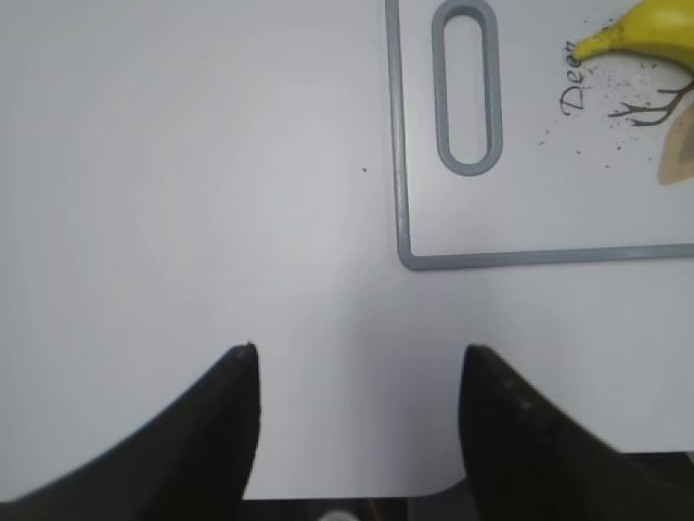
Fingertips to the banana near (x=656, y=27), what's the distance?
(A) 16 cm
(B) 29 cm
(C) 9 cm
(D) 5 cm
B
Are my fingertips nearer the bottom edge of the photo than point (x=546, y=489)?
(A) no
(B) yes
A
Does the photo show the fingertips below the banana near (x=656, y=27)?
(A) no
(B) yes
B
